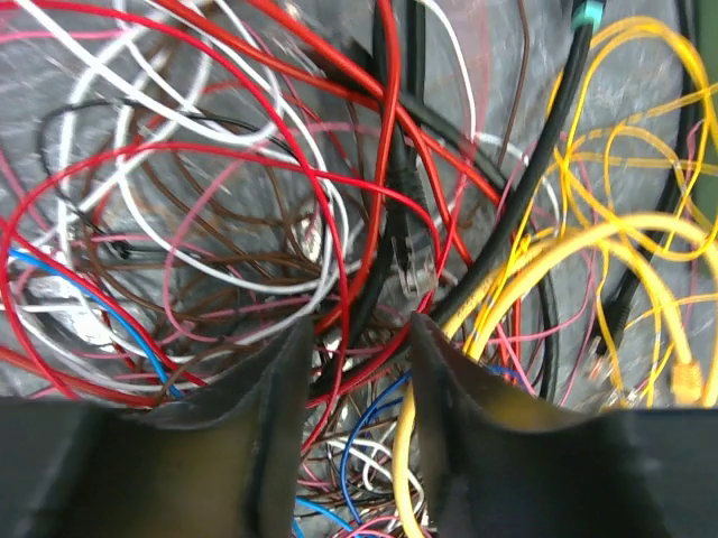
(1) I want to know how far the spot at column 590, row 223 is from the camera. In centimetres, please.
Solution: about 20.1 cm
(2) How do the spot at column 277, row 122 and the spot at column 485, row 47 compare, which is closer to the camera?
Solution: the spot at column 277, row 122
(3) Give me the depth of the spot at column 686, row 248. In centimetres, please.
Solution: about 23.6 cm
